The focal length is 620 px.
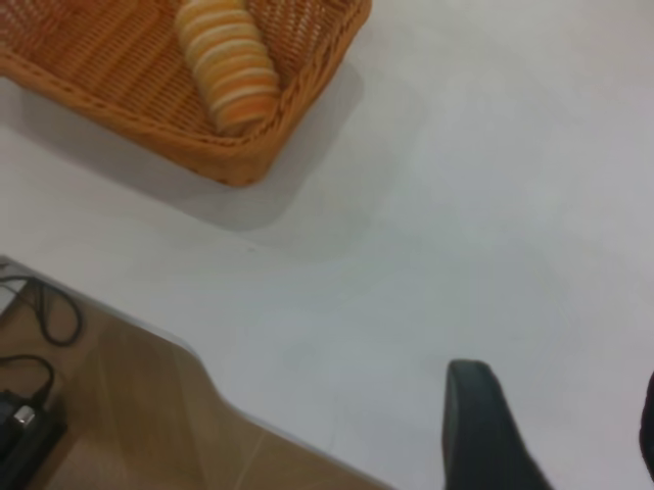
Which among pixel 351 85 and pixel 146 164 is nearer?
pixel 146 164

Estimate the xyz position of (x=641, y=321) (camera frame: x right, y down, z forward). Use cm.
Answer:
(23.6, 5.3, 46.4)

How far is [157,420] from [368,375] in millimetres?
940

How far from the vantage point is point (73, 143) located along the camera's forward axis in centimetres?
50.7

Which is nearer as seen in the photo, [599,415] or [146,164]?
[599,415]

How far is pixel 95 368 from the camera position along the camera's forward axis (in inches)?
51.35

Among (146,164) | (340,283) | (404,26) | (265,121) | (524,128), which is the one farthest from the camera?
(404,26)

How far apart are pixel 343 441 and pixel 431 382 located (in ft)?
0.242

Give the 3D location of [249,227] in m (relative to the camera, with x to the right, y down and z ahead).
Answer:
(-0.055, -0.018, 0.480)

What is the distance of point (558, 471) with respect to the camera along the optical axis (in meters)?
0.409

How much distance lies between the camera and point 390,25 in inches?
23.32

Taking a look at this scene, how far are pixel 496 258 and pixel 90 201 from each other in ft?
1.036

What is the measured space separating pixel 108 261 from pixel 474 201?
0.288 m

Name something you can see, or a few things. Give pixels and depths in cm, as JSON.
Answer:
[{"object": "basket", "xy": [154, 92], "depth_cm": 52.3}, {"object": "bread", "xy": [226, 61], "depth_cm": 47.7}]

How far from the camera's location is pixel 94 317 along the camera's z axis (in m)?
1.356

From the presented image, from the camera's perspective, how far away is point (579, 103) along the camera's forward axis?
0.561 m

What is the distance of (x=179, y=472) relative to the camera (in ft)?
3.985

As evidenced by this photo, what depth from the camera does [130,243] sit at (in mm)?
467
